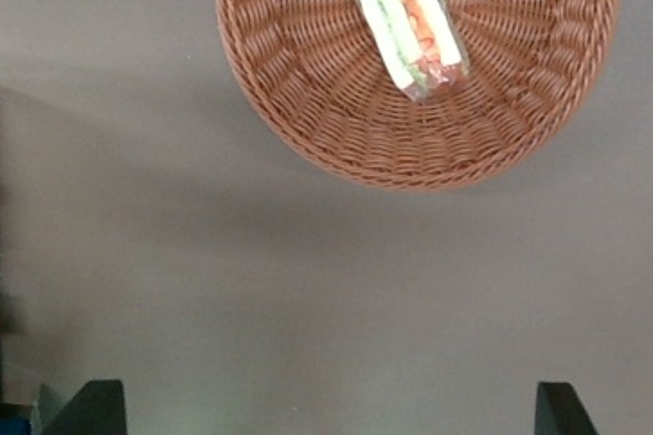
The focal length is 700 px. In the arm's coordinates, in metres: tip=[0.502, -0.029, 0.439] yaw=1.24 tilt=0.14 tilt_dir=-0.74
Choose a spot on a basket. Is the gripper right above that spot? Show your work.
Basket: pixel (294, 71)
Spot straight below the gripper: (397, 84)
Gap right in the image ≈ -0.084 m
Gap up in the image ≈ 0.011 m
Image right, in the arm's axes = (cos(yaw), sin(yaw)) = (cos(1.24), sin(1.24)) = (0.325, 0.946)
Image up, in the arm's axes = (-sin(yaw), cos(yaw)) = (-0.946, 0.325)
Move = gap right · image right + gap up · image up = -0.084 · (0.325, 0.946) + 0.011 · (-0.946, 0.325) = (-0.038, -0.076) m
New position = tip + move = (0.502, -0.029) + (-0.038, -0.076) = (0.464, -0.105) m
Length of the move = √((-0.038)² + (-0.076)²) = 0.085 m
Lined up (within 0.02 m)? 0.085 ≥ 0.02, so no
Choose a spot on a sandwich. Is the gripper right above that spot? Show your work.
Sandwich: pixel (403, 0)
Spot straight below the gripper: (397, 84)
Gap right in the image ≈ 0.007 m
Gap up in the image ≈ 0.071 m
Image right, in the arm's axes = (cos(yaw), sin(yaw)) = (cos(1.24), sin(1.24)) = (0.325, 0.946)
Image up, in the arm's axes = (-sin(yaw), cos(yaw)) = (-0.946, 0.325)
Move = gap right · image right + gap up · image up = 0.007 · (0.325, 0.946) + 0.071 · (-0.946, 0.325) = (-0.065, 0.030) m
New position = tip + move = (0.502, -0.029) + (-0.065, 0.030) = (0.437, 0.001) m
Length of the move = √((-0.065)² + 0.030²) = 0.072 m
Lined up (within 0.02 m)? 0.072 ≥ 0.02, so no
